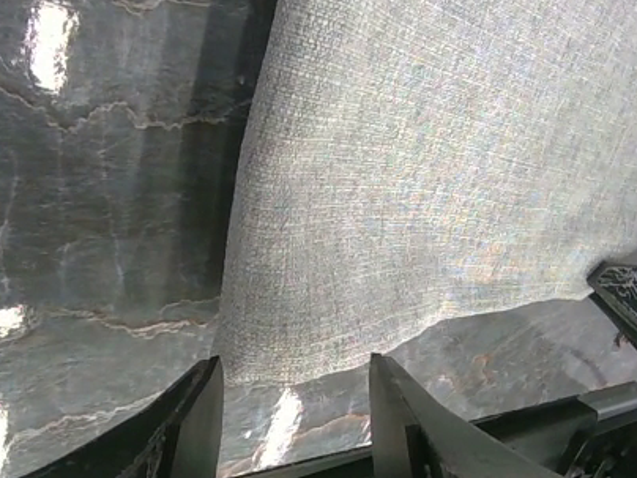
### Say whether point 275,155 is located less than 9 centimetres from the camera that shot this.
No

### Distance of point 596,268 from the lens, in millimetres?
Point 596,268 sits about 309 millimetres away.

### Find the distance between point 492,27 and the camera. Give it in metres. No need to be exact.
Looks like 0.20 metres.

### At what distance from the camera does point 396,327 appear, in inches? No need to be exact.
Depth: 8 inches.

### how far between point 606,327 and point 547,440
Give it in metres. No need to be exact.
Best guess: 0.09 metres.

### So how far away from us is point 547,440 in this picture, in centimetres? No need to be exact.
It's about 41 centimetres away.

